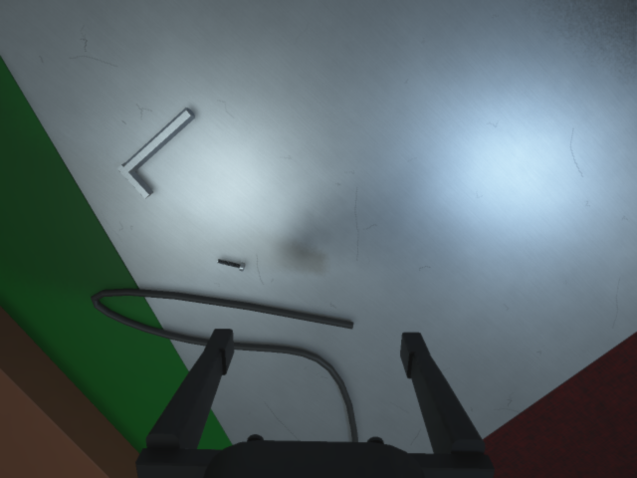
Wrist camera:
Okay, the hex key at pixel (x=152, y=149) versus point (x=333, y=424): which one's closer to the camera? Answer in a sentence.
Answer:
Pretty sure it's the hex key at pixel (x=152, y=149).
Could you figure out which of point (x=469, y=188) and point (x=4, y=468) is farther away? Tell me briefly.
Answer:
Point (x=4, y=468), I'd say.
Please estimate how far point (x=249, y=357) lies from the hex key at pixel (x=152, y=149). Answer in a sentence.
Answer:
It's about 6.1 inches.
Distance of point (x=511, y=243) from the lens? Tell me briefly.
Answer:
About 9.6 inches from the camera.
